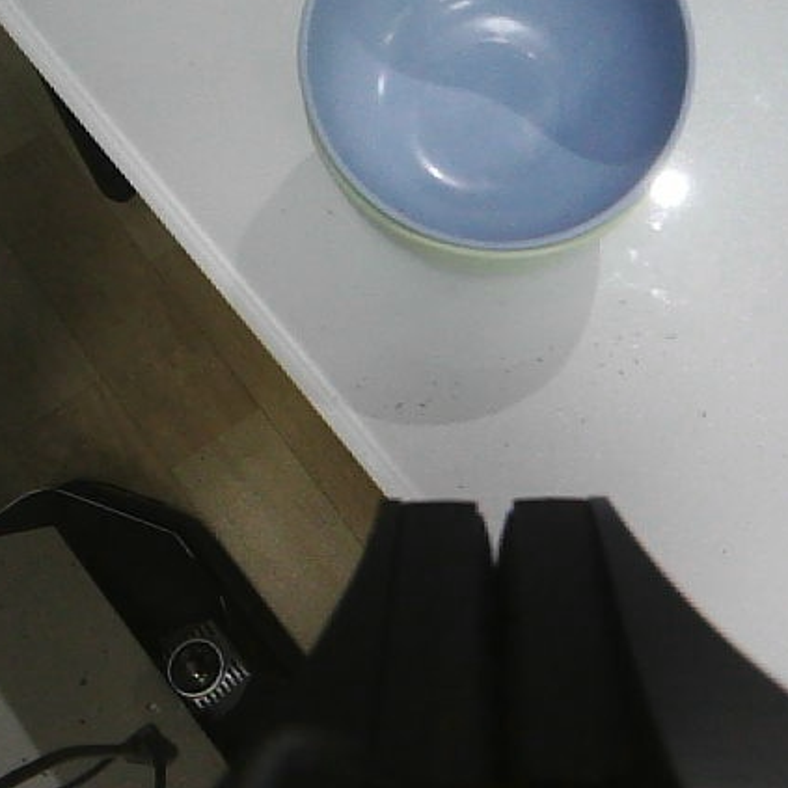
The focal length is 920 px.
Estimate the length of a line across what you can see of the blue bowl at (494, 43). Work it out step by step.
Physical size ≈ 13.2 cm
Edge pixels: (300, 73), (686, 73)
Size in pixels = 686 - 300 = 386 px
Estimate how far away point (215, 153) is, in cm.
37.6
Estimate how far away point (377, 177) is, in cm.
33.6
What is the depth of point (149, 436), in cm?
112.2
